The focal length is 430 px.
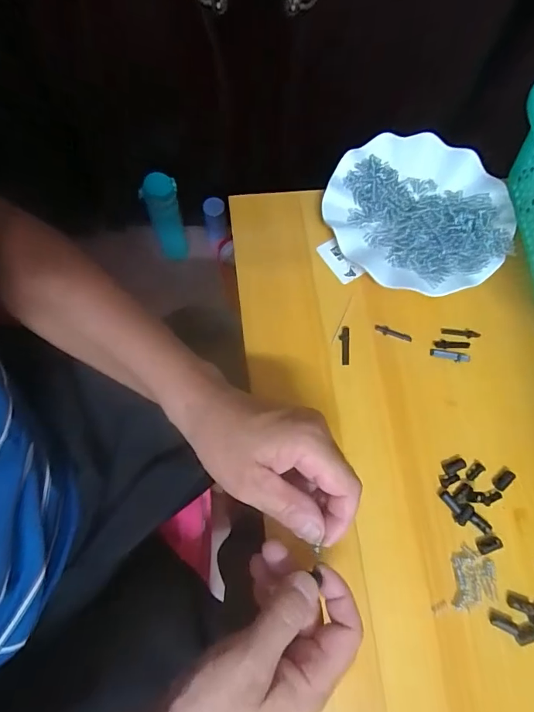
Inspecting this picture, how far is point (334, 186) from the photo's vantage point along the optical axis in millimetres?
438

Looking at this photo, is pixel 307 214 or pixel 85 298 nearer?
pixel 85 298

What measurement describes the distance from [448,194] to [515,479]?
291 millimetres

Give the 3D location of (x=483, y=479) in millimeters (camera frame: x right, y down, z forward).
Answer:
(185, 105, 369)

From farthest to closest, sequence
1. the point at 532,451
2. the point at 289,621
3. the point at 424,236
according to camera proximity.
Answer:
the point at 424,236, the point at 532,451, the point at 289,621

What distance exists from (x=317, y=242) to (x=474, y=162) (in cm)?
18.8

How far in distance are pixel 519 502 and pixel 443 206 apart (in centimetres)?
28.7

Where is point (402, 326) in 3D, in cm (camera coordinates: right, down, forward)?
(12.9, -2.8, 41.2)

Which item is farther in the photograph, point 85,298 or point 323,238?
point 323,238

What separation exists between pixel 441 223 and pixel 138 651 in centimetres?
51.9

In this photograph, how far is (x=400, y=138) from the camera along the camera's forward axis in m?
0.46

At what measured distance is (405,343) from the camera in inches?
16.18

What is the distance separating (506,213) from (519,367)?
15.8 centimetres

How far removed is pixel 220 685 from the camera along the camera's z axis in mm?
233

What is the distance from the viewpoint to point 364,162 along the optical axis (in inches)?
17.57

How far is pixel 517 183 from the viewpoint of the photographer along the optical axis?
0.45m

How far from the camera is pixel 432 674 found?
0.33 meters

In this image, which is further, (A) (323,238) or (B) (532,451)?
(A) (323,238)

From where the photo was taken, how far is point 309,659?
25.7 centimetres

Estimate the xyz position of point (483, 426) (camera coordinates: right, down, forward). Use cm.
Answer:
(19.4, 6.3, 38.7)

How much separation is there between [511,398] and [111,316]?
356mm

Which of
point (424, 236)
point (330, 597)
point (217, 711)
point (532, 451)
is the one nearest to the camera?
point (217, 711)

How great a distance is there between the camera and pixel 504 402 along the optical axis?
39.6cm
